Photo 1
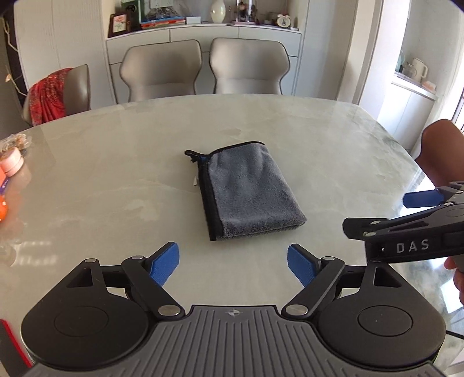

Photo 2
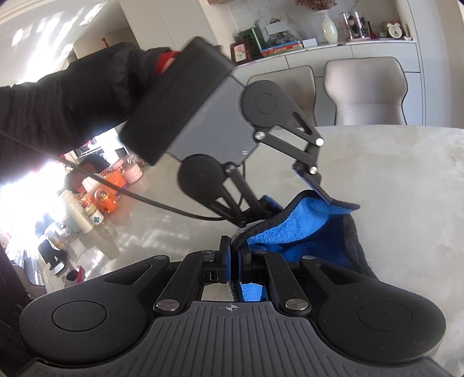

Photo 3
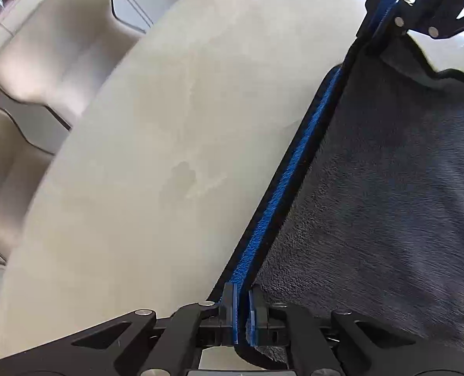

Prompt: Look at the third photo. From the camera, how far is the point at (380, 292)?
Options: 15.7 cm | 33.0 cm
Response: 15.7 cm

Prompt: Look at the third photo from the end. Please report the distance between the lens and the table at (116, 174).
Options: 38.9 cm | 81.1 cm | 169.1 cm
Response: 38.9 cm

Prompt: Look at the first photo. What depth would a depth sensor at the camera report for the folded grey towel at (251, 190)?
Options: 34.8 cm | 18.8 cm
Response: 34.8 cm

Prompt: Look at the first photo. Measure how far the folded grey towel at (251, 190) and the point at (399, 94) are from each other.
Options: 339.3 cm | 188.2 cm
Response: 188.2 cm

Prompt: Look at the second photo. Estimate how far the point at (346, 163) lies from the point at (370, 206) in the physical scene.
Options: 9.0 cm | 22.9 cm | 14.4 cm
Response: 14.4 cm

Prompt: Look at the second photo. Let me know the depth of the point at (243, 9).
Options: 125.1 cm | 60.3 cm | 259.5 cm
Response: 125.1 cm

